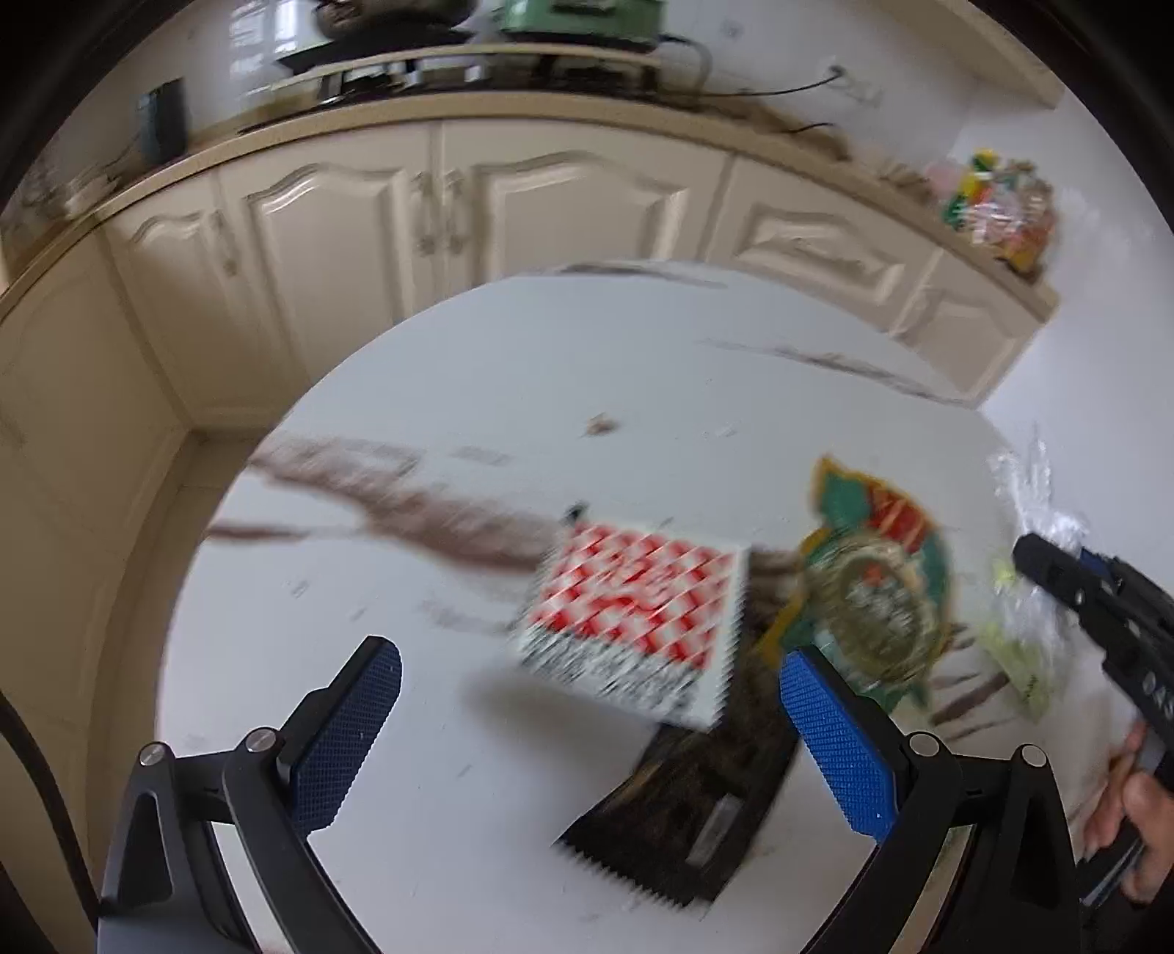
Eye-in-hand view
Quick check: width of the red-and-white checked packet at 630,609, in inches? ~3.4 inches.
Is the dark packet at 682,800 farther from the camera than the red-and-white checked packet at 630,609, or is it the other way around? The red-and-white checked packet.
